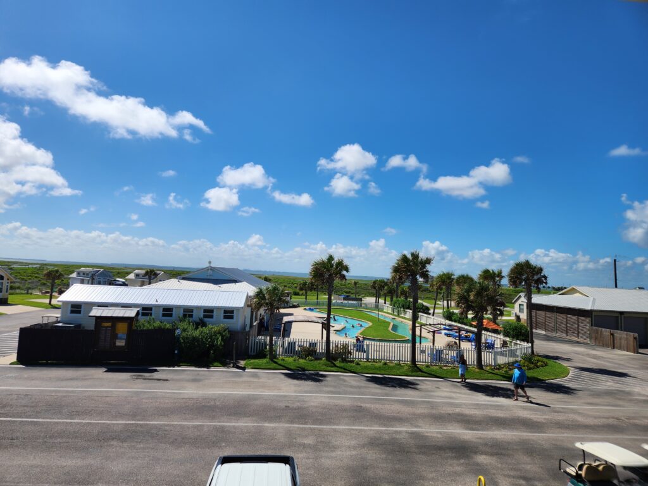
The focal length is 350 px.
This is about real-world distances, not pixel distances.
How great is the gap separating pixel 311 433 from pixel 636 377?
24.4 m

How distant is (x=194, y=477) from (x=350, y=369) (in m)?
13.9

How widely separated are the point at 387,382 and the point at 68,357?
19.5m

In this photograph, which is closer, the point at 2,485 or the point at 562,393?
the point at 2,485

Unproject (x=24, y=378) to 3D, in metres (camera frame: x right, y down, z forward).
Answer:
(-15.48, 7.00, 18.14)

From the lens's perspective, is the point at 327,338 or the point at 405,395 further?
the point at 327,338

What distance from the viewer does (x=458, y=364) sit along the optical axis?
25062mm

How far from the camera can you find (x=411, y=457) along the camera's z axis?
446 inches

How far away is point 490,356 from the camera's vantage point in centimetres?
2580

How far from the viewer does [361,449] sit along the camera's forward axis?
1173 centimetres

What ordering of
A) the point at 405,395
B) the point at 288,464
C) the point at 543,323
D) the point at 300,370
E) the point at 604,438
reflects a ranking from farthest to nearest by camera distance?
the point at 543,323
the point at 300,370
the point at 405,395
the point at 604,438
the point at 288,464

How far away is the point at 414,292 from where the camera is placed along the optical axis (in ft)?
79.9

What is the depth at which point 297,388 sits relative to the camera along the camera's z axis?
18.3 meters

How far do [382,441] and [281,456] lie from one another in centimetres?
658

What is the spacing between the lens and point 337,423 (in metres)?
13.8

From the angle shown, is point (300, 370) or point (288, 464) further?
point (300, 370)

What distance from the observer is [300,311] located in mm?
56469

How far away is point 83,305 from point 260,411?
19.3 m

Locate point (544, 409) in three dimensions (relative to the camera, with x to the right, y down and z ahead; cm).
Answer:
(1043, 785, 1656)

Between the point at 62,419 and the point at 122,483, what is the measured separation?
230 inches

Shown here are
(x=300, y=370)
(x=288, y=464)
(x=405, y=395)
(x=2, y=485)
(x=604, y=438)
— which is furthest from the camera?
(x=300, y=370)

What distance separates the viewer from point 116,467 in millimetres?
10039

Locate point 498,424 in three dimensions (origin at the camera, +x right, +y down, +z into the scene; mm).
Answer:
(7165, 7451, 14398)
